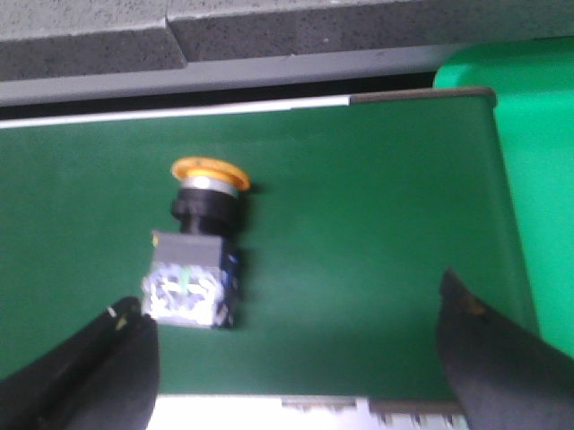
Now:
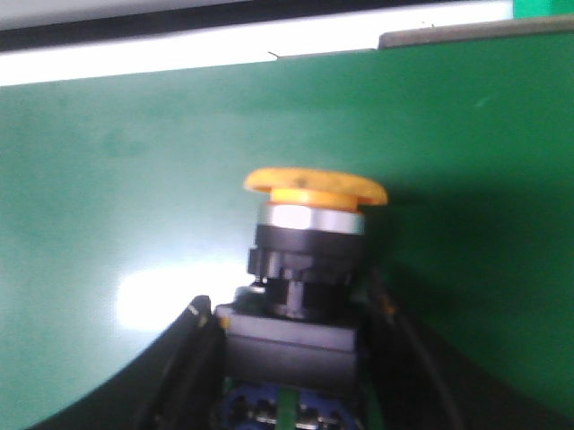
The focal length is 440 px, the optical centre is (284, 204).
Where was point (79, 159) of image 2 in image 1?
[169, 160]
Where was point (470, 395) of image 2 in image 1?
on the gripper
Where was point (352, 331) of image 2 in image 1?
on the gripper
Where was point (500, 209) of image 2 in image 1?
[419, 189]
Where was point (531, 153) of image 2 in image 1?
[436, 159]
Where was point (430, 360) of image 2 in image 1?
on the gripper
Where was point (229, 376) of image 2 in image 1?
on the gripper
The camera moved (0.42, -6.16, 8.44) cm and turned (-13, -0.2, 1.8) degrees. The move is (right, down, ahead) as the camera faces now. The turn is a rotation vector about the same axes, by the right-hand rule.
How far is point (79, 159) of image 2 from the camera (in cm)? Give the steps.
Match in image 1: (169, 160)
Lens distortion: small
With the camera's turn undone = (169, 160) rotated by (13, 0.2, -1.8) degrees = (162, 59)
Parallax in y = 59 - 159 = -100 px
Pixels from centre = 59 - 204 = -145 px
Depth = (focal length · move down - pixels from centre · move ahead) / parallax = (440 · (-6.16) - (-145) · 8.44) / (-100) = (-2710.4 - (-1223.8)) / (-100) = -1486.6 / (-100) = 14.9 cm
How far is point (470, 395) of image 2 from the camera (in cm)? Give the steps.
Match in image 1: it moves with the camera, so can't triangulate
Depth ≈ 6.9 cm
